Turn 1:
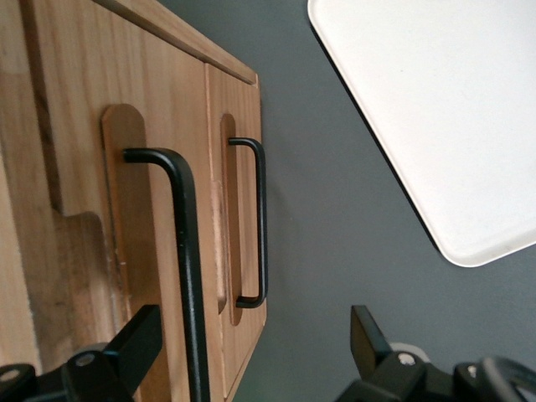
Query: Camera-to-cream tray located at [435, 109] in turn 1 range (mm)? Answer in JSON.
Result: {"value_mm": 369}
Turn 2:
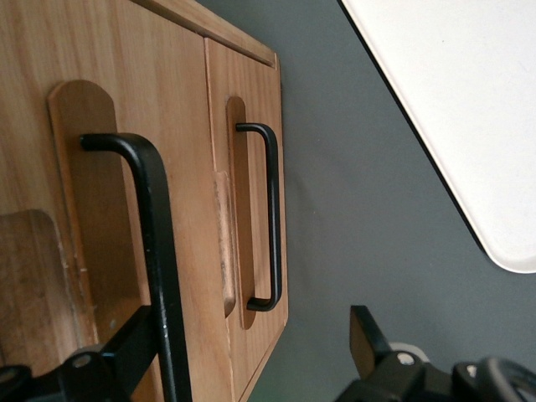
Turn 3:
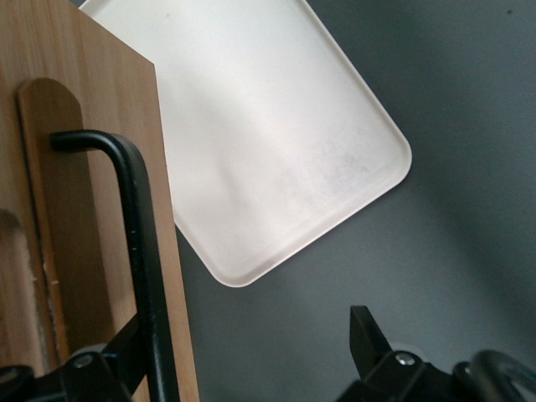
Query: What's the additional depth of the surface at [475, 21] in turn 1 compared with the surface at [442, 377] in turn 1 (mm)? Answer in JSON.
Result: {"value_mm": 250}
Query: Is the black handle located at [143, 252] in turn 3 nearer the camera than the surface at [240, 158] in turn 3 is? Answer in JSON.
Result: {"value": true}
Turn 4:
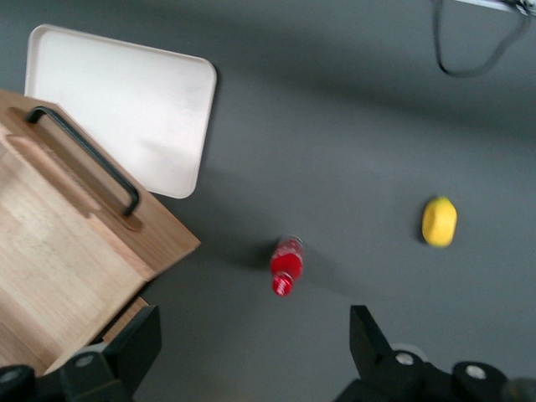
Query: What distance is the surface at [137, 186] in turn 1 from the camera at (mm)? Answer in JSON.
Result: {"value_mm": 166}
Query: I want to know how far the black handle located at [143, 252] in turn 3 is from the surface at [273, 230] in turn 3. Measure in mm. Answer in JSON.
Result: {"value_mm": 269}
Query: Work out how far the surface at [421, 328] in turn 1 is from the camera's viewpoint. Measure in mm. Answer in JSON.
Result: {"value_mm": 427}
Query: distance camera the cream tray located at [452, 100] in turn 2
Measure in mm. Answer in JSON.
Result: {"value_mm": 321}
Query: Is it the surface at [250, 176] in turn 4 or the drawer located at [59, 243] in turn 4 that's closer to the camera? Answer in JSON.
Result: {"value": "drawer located at [59, 243] in turn 4"}
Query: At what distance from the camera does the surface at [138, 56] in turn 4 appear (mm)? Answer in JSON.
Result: {"value_mm": 612}
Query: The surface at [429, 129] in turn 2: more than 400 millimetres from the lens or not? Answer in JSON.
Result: {"value": false}
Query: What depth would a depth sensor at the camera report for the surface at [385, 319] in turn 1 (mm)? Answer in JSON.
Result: {"value_mm": 436}
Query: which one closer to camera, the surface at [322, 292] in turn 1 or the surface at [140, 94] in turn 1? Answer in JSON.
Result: {"value": "surface at [140, 94] in turn 1"}
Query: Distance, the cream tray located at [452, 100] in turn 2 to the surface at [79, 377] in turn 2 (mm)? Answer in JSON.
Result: {"value_mm": 363}
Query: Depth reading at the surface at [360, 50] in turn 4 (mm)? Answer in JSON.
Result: {"value_mm": 567}
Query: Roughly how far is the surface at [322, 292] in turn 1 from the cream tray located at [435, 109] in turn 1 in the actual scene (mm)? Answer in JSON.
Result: {"value_mm": 274}
